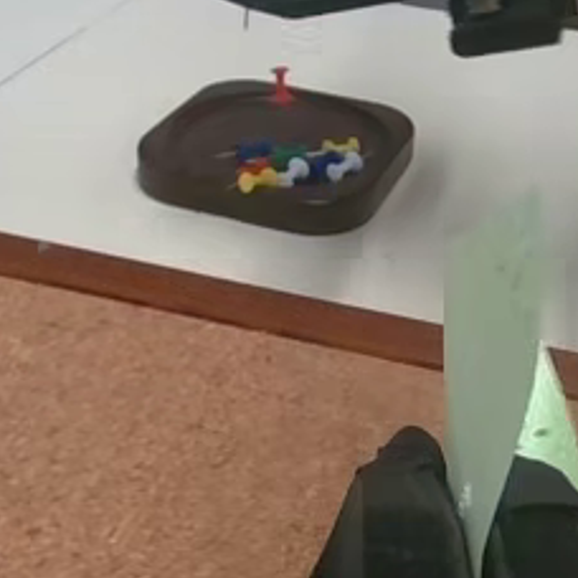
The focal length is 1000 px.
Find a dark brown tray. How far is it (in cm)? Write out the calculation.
Location: (186, 158)
Endpoints: (150, 131), (396, 180)
Apparent size = sqrt((396 - 150)**2 + (180 - 131)**2) = 251 px
Physical size ~ 9.3 cm
Distance from the camera = focal length * physical size / apparent size = 1000 * 9.3 / 251 = 37.1 cm
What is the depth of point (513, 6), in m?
0.253
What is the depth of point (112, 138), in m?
0.391
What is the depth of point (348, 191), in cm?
33.9
